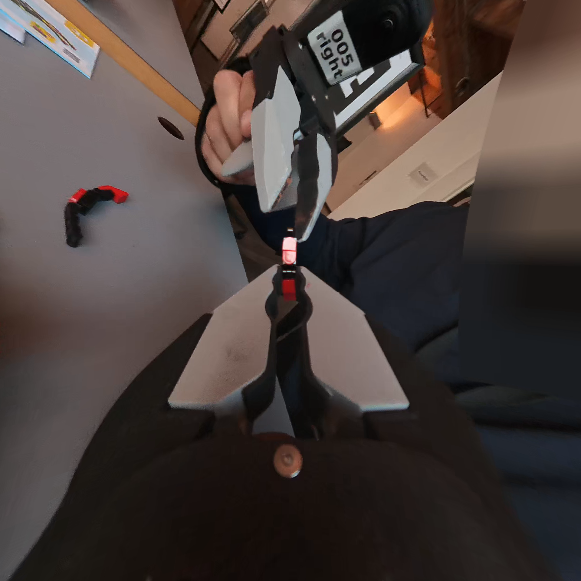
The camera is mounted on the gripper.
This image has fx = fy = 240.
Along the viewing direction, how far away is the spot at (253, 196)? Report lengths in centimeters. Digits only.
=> 30
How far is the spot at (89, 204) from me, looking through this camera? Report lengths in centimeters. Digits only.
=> 15
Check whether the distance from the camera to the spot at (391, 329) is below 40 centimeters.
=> Yes
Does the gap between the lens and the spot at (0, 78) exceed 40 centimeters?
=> No
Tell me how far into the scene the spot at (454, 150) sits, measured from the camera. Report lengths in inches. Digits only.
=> 94
